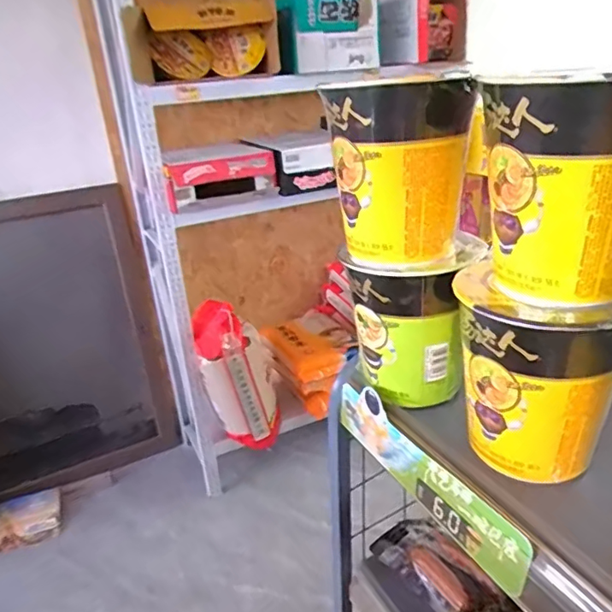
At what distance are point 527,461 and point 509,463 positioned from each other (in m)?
0.013

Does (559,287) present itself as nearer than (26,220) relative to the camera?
Yes

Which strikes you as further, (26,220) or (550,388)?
(26,220)

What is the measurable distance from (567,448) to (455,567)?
10.31 inches

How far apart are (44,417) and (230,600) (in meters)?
1.012

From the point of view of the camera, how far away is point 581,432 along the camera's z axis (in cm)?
30.8

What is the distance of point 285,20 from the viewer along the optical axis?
1.585 meters

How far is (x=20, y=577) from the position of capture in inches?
66.62

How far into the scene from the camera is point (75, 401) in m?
2.160

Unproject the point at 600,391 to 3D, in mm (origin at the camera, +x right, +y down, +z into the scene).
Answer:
(163, 47, 295)

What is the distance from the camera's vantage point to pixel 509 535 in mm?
304

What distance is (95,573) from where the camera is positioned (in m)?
1.695

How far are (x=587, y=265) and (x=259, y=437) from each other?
1773 millimetres

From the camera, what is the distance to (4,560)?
176.3 cm

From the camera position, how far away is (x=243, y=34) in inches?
67.97

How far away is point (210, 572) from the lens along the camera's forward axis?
1.740 metres

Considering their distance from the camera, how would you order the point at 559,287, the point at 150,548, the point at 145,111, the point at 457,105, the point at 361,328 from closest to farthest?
1. the point at 559,287
2. the point at 457,105
3. the point at 361,328
4. the point at 145,111
5. the point at 150,548

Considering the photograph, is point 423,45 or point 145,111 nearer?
point 145,111

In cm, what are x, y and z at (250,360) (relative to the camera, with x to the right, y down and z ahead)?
(-18.7, 18.4, 180.5)

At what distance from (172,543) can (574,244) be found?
72.63 inches

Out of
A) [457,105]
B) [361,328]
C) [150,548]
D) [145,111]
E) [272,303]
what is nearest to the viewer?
[457,105]

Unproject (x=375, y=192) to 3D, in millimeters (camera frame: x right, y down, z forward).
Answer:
(44, -72, 339)

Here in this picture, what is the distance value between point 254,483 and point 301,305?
0.942 m
